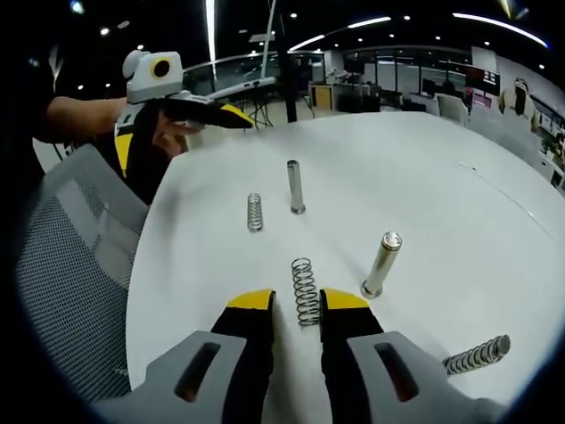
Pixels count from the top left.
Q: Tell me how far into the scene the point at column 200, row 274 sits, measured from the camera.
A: approx. 15.4 centimeters
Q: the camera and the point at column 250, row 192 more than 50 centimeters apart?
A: no
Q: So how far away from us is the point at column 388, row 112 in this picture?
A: approx. 66.6 centimeters
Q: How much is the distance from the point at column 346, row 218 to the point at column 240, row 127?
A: approx. 16.6 centimeters
